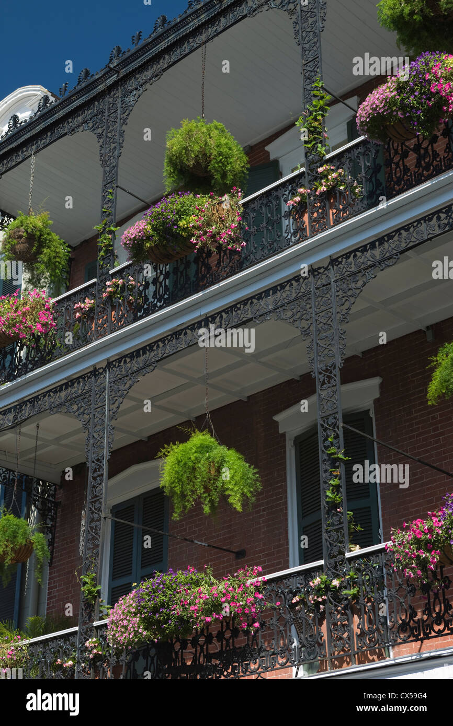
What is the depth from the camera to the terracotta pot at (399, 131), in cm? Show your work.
Opposite edges: (386, 132), (415, 132)
True span across the line of sight ≈ 26.2 cm
Span in pixels = 415 - 386 = 29 px
Focal length ≈ 990 px
Distance from the camera = focal length × true span / span in pixels = 990 × 26.2 / 29 = 894.4 cm
